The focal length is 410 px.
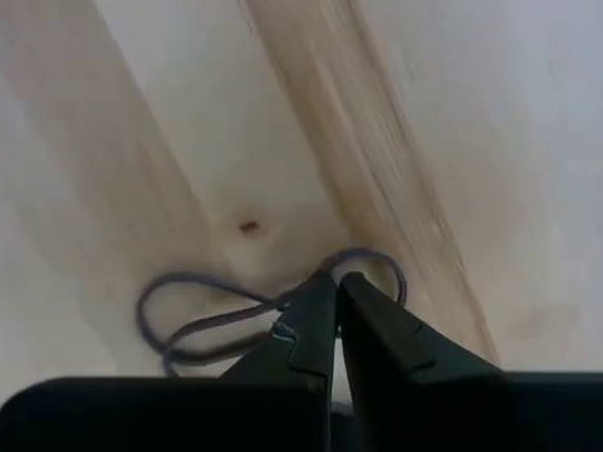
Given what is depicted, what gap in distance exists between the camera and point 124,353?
0.123 m

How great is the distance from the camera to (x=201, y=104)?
0.344ft

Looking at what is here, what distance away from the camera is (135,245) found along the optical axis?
11.4 cm

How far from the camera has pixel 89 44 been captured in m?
0.101

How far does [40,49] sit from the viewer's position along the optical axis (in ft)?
0.330

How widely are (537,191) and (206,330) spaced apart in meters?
0.102

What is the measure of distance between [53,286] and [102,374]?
0.101ft

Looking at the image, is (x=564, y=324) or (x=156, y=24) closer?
(x=156, y=24)

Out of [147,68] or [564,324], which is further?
[564,324]

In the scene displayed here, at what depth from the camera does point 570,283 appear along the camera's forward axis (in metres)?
0.119

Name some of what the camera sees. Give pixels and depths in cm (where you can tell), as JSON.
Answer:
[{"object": "dark band", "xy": [196, 317]}, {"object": "table", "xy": [509, 150], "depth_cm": 10.9}]

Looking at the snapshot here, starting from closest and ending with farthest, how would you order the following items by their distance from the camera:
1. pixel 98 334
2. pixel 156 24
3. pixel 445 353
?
1. pixel 445 353
2. pixel 156 24
3. pixel 98 334

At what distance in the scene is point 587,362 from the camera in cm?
12.6

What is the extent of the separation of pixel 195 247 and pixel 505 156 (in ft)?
0.290

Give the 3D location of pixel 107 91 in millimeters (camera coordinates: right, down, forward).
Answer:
(-49, -34, 103)

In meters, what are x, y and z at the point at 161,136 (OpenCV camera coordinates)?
(-0.037, -0.023, 0.107)

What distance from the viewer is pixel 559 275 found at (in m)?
0.119

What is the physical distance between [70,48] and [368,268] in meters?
0.096
